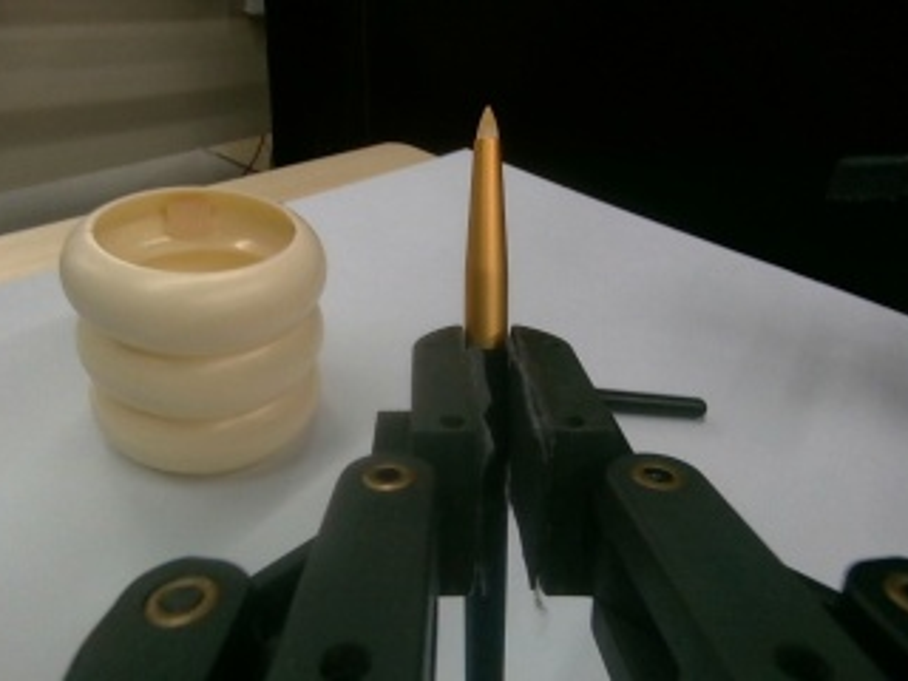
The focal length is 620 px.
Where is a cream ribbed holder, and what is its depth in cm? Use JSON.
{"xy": [174, 361], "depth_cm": 23.0}
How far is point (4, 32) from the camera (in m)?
1.220
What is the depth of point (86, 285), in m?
0.218
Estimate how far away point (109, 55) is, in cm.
140.0
